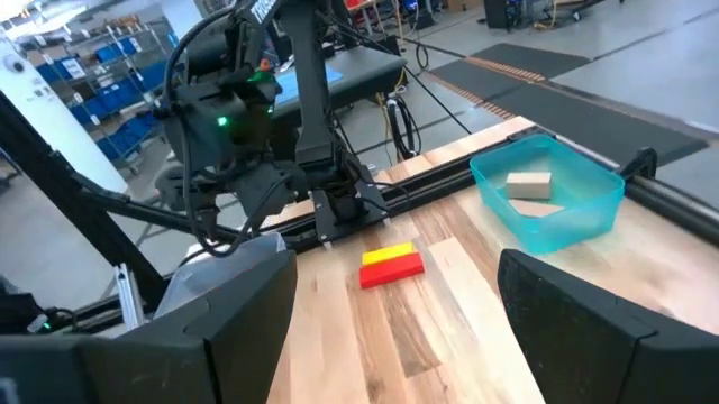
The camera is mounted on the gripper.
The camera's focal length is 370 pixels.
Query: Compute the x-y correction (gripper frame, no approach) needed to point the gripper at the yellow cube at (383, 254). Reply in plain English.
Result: In gripper coordinates, pointing the fingers straight at the yellow cube at (383, 254) calls for a shift of 1.8 centimeters to the right and 20.4 centimeters down.
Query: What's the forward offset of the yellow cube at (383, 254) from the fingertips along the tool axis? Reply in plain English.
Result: The along-axis distance from the fingertips to the yellow cube at (383, 254) works out to 38.6 centimeters.
